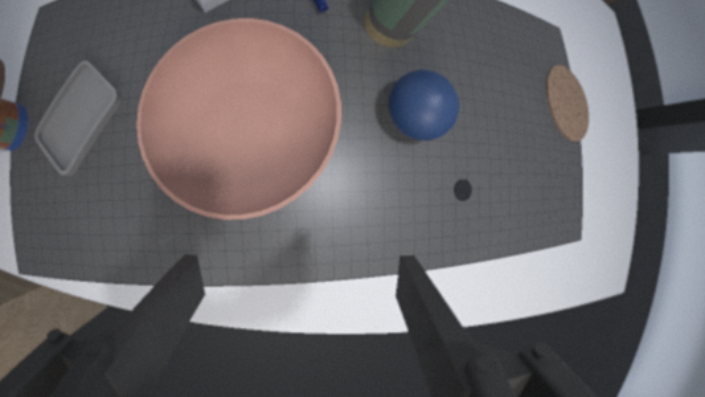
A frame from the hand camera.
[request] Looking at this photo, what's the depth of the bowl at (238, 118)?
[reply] 20.9 cm
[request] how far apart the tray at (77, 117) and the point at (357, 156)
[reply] 25.5 cm
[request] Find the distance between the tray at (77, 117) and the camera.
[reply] 17.0 cm
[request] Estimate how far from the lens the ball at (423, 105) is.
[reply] 19.4 cm
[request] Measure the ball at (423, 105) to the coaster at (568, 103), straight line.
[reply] 26.3 cm
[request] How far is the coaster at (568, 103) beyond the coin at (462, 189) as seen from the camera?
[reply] 4.0 cm
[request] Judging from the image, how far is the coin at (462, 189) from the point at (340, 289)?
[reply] 14.1 cm
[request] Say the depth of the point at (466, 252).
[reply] 26.7 cm
